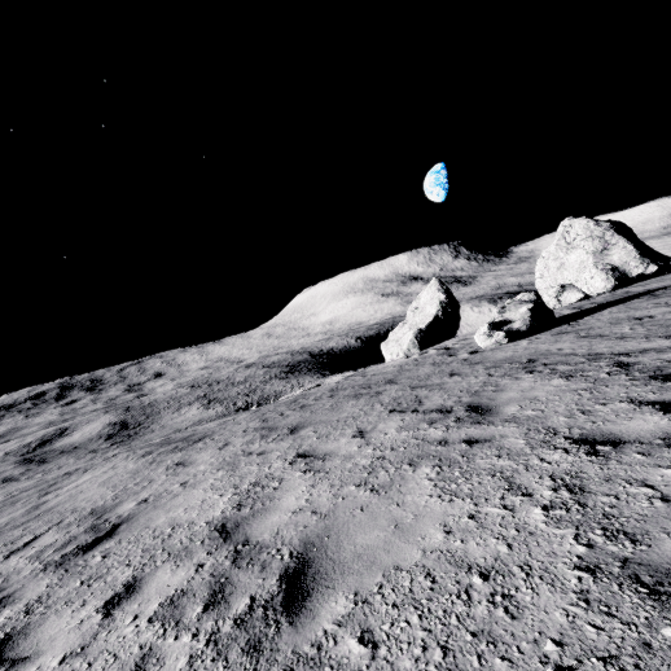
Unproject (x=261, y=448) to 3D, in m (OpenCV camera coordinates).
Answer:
(-1.50, 2.26, 8.22)

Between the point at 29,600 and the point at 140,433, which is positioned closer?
the point at 29,600

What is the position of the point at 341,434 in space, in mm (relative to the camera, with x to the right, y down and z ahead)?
(76, 1772, 7465)

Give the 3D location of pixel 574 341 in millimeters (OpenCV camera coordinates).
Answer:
(5647, 145, 10280)

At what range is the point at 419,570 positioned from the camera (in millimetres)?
3008

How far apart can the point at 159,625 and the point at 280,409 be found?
33.4ft

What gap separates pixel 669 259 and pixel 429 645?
3224cm

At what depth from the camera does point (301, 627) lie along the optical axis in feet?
9.06

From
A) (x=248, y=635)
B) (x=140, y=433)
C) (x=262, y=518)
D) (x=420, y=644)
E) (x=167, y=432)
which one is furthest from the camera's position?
(x=140, y=433)

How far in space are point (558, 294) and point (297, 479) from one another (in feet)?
90.5

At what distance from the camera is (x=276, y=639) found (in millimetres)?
2719

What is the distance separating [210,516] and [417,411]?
390 centimetres

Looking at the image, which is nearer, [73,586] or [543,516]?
[543,516]

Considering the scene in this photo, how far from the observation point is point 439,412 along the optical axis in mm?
7013

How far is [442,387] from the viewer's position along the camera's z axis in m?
9.09

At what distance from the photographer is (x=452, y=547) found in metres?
3.17

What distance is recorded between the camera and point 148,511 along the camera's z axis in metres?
6.47

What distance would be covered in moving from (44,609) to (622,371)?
785 cm

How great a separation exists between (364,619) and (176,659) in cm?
131

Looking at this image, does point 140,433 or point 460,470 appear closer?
point 460,470

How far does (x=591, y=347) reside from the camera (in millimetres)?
8885

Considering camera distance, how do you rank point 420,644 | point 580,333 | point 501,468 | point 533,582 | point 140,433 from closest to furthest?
point 420,644, point 533,582, point 501,468, point 580,333, point 140,433

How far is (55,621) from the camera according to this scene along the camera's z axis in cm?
382
